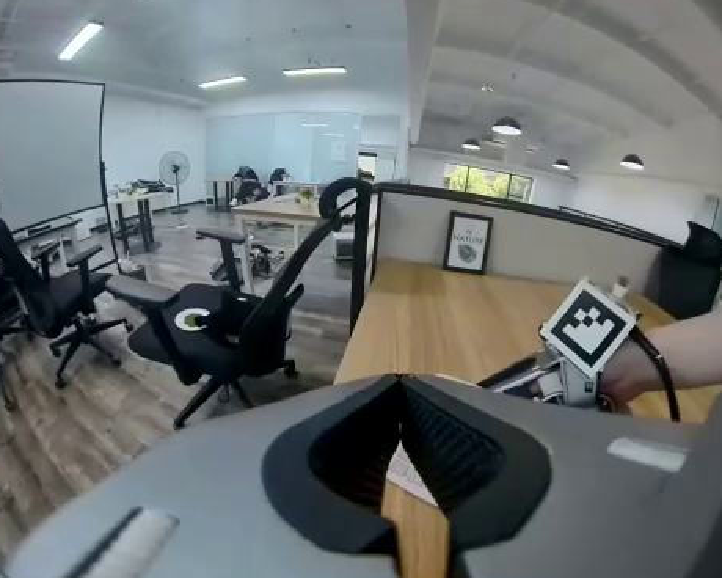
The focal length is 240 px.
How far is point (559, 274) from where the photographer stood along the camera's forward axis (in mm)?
730

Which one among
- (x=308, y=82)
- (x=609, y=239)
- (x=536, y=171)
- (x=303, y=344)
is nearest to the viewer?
(x=609, y=239)

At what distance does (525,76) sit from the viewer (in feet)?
9.859

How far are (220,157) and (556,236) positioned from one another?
22.654 ft

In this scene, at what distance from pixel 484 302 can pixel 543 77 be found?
583.2 centimetres

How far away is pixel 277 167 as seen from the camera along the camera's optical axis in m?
5.259

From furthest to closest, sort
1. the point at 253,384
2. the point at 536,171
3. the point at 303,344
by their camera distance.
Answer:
the point at 536,171 → the point at 303,344 → the point at 253,384

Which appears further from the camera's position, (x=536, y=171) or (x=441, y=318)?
(x=536, y=171)

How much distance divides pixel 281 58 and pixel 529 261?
6.306 meters

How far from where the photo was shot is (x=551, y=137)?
170.07 inches

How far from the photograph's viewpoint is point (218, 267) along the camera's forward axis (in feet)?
7.561

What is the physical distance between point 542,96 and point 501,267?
6307 mm

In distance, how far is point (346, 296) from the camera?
7.556ft

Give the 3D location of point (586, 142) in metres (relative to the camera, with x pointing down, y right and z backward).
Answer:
(-4.096, 6.179, -4.033)

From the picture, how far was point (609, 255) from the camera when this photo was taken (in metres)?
0.638

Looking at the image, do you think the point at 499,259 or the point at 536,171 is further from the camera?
the point at 536,171

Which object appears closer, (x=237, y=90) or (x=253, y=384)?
(x=253, y=384)

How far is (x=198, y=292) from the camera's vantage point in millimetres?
1123

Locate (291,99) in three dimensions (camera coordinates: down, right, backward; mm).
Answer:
(-4275, -1782, -4503)

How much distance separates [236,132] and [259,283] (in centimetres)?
490.4

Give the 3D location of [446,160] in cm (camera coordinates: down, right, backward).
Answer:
(-330.7, 212.5, -528.1)

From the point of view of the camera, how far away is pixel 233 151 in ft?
16.620

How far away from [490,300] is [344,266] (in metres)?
2.351
